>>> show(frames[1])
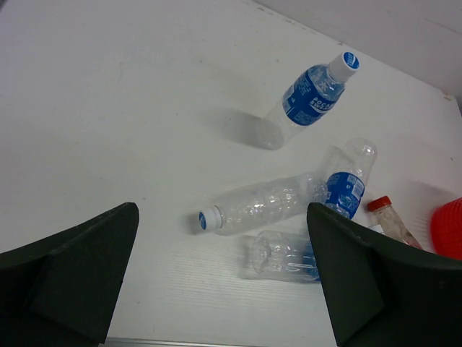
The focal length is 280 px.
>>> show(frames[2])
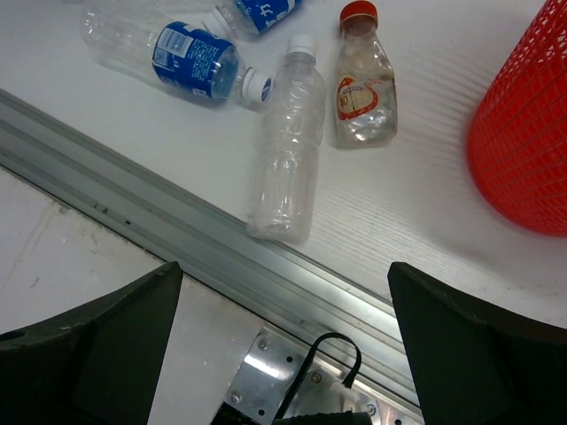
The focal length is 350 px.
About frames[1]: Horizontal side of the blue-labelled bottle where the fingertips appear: left
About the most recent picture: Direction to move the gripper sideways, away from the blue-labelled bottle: right.
